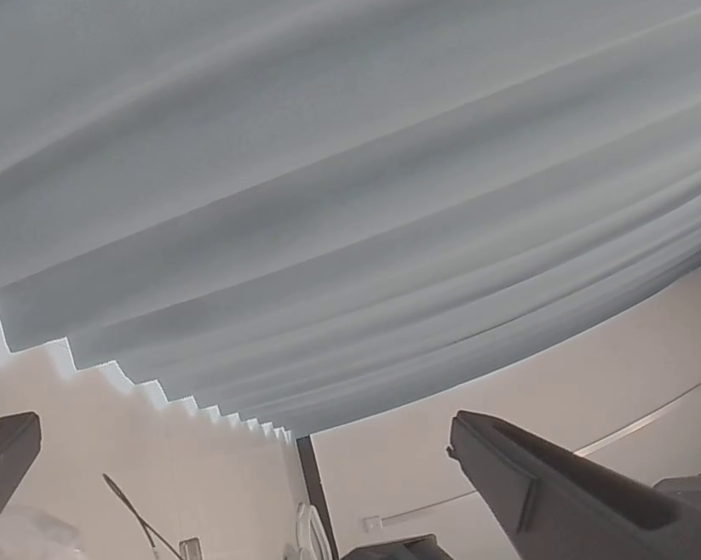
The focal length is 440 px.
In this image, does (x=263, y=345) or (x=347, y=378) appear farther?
(x=347, y=378)

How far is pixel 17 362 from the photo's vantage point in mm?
666

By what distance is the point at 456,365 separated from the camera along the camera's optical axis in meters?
1.961

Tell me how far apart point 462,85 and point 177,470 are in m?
1.210

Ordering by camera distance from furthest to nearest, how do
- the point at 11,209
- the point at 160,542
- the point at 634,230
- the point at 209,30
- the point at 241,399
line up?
the point at 241,399 > the point at 634,230 > the point at 160,542 > the point at 11,209 > the point at 209,30

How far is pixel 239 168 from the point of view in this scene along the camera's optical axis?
16.76 inches

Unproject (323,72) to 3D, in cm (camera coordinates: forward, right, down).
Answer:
(40.2, -2.0, -20.0)

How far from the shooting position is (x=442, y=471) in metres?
2.429

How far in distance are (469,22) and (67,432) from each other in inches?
37.99

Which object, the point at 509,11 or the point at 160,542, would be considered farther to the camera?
the point at 160,542

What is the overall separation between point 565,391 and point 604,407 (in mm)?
248

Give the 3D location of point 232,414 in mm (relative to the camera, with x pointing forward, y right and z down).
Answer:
(1739, -457, 557)

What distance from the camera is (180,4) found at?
0.864 ft

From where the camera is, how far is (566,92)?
58.1 centimetres

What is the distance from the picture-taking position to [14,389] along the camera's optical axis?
25.23 inches

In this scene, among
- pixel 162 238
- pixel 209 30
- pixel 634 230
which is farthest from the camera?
pixel 634 230

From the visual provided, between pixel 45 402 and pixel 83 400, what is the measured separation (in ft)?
0.431

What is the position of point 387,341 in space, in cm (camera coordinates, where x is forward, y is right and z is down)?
(128.7, 10.8, 17.5)

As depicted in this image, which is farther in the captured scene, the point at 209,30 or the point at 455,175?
the point at 455,175

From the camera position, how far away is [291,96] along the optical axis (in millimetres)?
405

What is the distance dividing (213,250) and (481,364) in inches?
71.93

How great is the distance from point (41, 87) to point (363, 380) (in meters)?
1.516

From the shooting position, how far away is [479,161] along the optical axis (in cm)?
60.6
